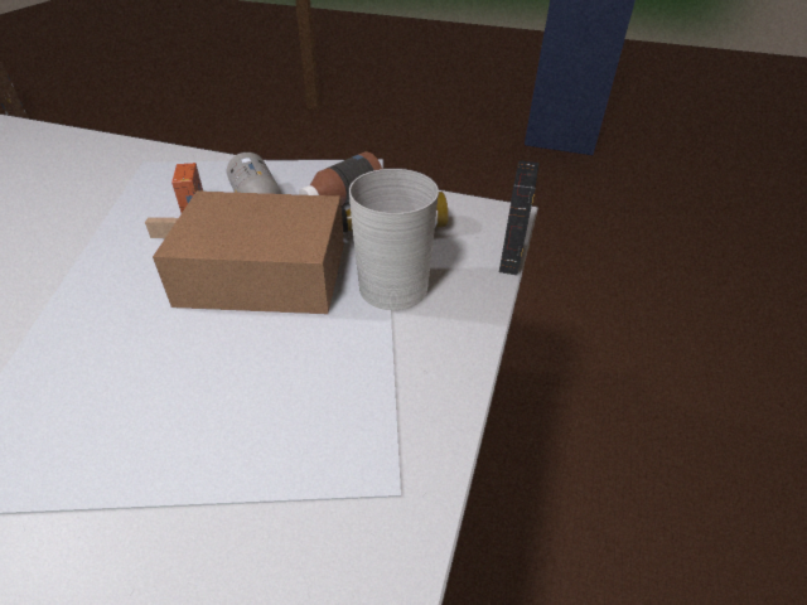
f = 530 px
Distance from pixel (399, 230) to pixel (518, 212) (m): 0.153
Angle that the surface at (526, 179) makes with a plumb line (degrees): 89
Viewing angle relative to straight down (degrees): 48
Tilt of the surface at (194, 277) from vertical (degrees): 0
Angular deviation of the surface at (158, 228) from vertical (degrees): 2
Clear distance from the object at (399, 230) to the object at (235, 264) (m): 0.026
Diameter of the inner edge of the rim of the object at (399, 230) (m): 0.086
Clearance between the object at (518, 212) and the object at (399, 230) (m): 0.087
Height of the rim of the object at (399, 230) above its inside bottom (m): 0.125
